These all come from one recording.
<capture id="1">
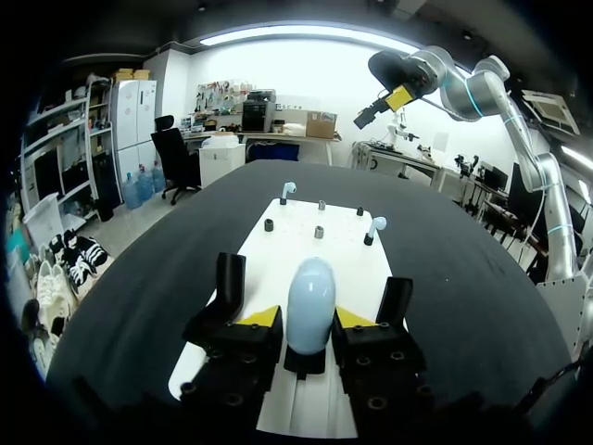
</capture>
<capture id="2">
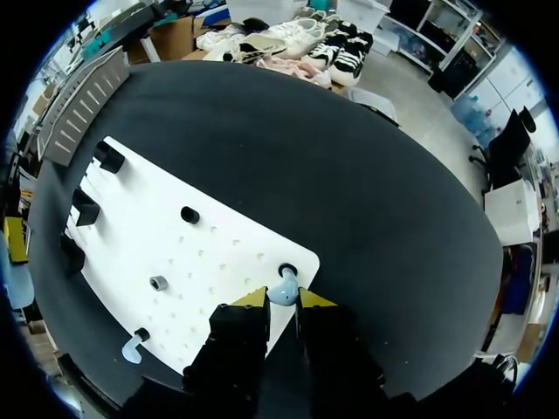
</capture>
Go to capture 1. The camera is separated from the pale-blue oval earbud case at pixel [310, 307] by 8.7 cm.
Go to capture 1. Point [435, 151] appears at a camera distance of 215.5 cm.
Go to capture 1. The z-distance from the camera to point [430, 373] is 9.9 cm.
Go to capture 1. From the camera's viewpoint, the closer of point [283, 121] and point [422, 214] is point [422, 214].
